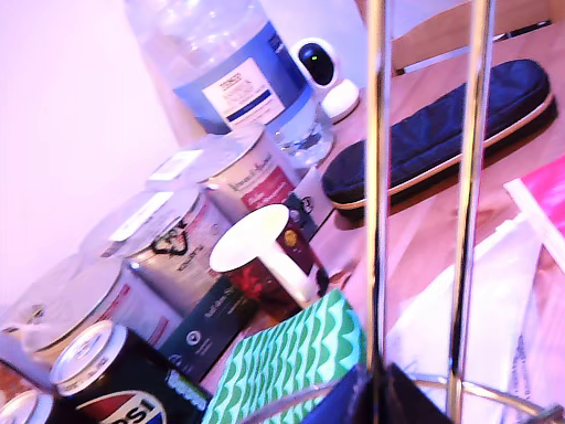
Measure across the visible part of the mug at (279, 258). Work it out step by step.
Actual size ≈ 7.1 cm
Edge pixels: (236, 285), (307, 242)
Size in pixels = √((307 − 236)² + (285 − 242)²) = 83 px
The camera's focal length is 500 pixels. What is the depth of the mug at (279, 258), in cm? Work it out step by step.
Depth = focal length × actual size ÷ size in pixels = 500 × 7.1 ÷ 83 = 42.8 cm
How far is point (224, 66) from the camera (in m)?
0.585
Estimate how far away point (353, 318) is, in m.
0.335
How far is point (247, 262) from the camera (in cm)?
40.6
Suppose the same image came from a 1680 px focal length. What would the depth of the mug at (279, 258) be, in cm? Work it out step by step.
Depth = focal length × actual size ÷ size in pixels = 1680 × 7.1 ÷ 83 = 143.7 cm
